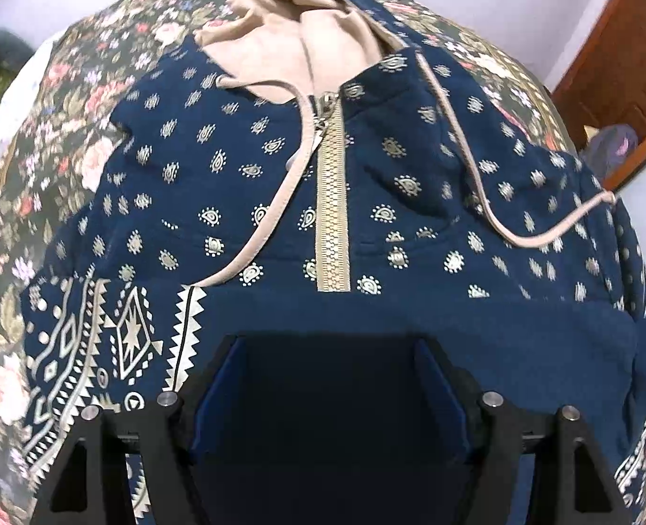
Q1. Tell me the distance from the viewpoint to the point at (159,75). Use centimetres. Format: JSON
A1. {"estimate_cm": 14.7}

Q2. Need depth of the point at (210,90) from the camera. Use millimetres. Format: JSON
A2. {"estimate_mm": 144}

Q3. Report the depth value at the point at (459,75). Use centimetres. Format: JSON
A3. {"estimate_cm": 15.5}

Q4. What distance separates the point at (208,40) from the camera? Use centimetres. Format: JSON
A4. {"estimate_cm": 18.3}

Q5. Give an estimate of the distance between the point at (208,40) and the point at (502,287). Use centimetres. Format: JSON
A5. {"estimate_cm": 28.7}

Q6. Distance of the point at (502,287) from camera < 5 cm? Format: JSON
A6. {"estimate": false}

